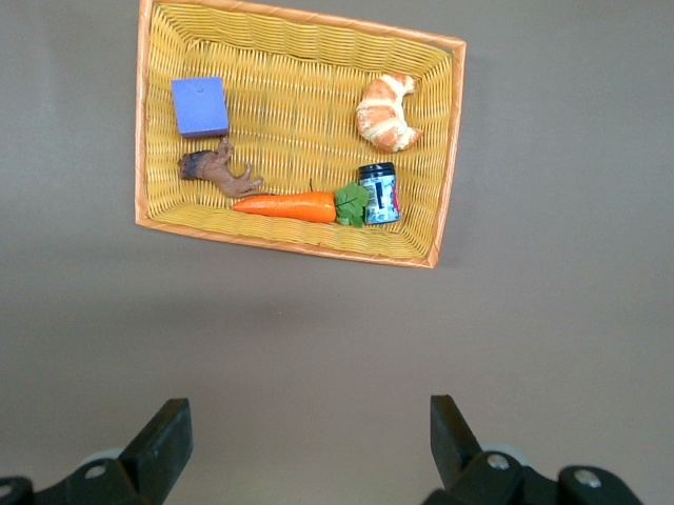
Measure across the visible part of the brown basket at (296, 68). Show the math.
Physical span ≈ 39.4 cm
Opposite edges: (137, 108), (455, 153)
Span in pixels = √((455 − 137)² + (153 − 108)²) = 321 px
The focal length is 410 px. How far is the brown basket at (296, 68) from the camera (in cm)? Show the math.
Distance from the camera = focal length × physical span ÷ span in pixels = 410 × 39.4 ÷ 321 = 50.3 cm
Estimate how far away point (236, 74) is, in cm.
54.7
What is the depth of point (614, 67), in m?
0.558
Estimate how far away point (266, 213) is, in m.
0.560
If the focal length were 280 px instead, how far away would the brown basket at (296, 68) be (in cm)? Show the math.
Distance from the camera = focal length × physical span ÷ span in pixels = 280 × 39.4 ÷ 321 = 34.4 cm
